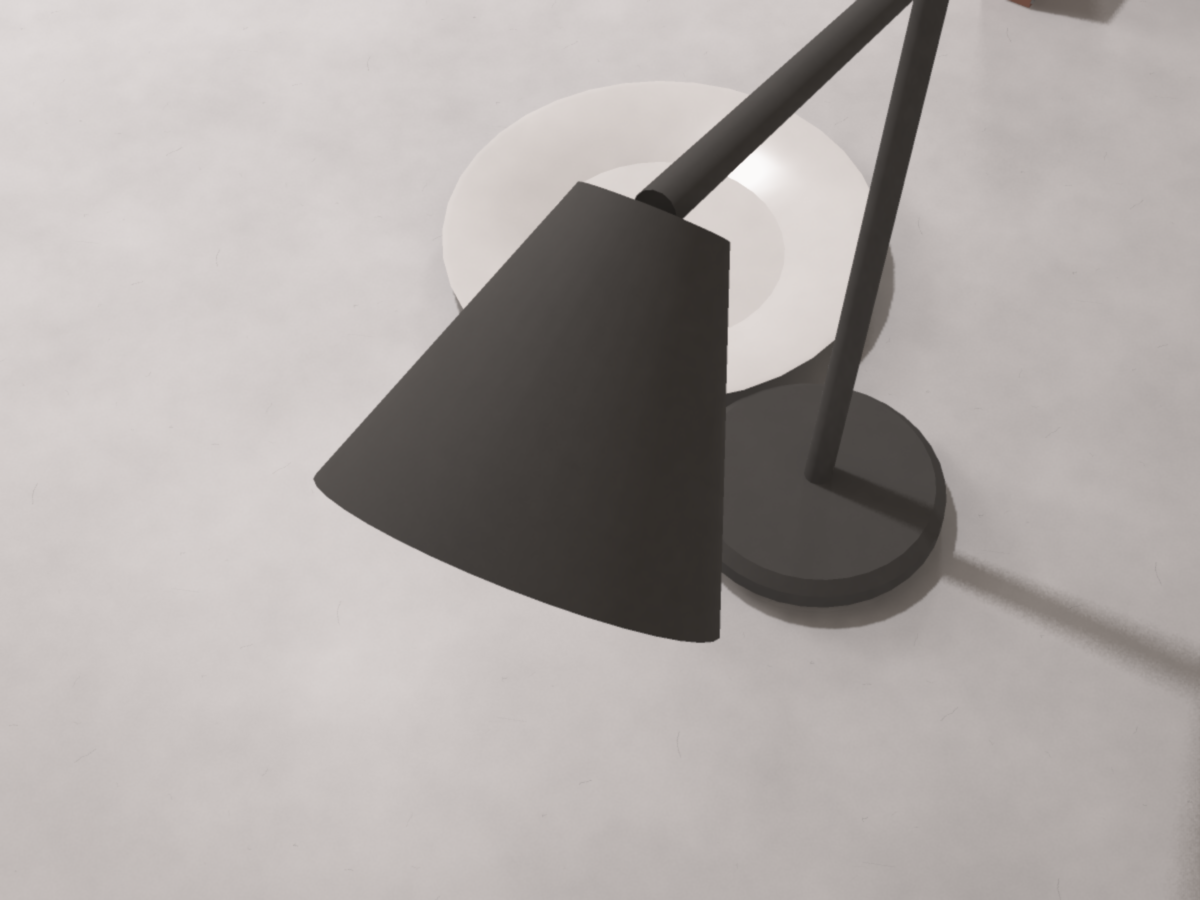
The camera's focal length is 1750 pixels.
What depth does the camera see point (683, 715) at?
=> 68.9 cm.
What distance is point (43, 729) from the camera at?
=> 69.2 cm.
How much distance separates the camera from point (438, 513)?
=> 38.7 cm.
